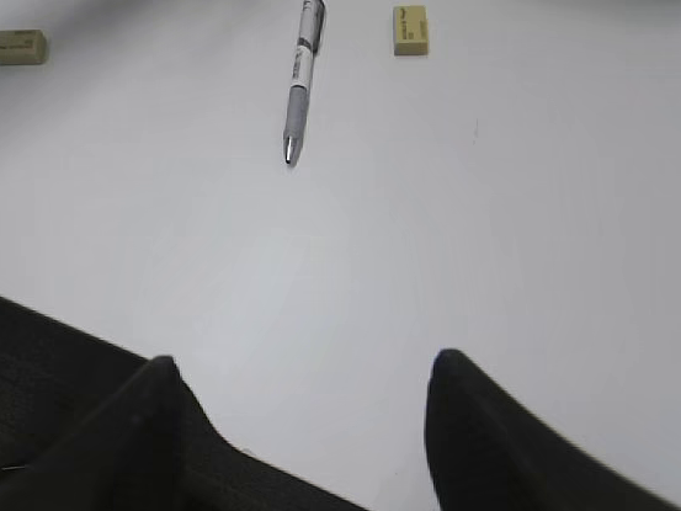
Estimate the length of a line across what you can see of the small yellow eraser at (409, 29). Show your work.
Actual size ~ 2.2 cm
Edges: (395, 30), (428, 29)
Apparent size = sqrt((428 - 395)**2 + (30 - 29)**2) = 33 px
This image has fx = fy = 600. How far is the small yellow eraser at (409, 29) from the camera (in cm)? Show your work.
Depth = focal length * actual size / apparent size = 600 * 2.2 / 33 = 40.0 cm
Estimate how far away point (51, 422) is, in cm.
99.1
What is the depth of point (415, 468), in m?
0.309
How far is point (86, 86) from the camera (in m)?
0.410
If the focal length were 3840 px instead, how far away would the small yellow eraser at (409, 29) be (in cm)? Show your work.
Depth = focal length * actual size / apparent size = 3840 * 2.2 / 33 = 256.0 cm
